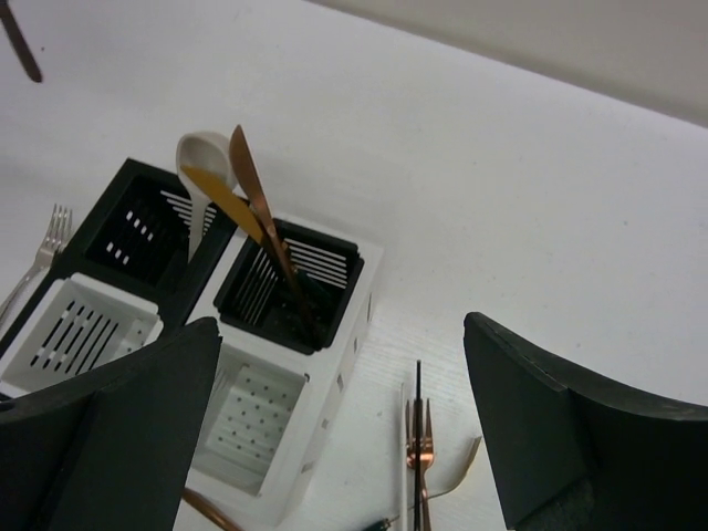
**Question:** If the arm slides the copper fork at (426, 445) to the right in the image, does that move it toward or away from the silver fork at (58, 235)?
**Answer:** away from

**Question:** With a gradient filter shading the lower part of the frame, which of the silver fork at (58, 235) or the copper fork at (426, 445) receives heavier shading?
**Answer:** the copper fork

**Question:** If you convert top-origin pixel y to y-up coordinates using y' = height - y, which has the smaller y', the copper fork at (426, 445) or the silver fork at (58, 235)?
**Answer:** the copper fork

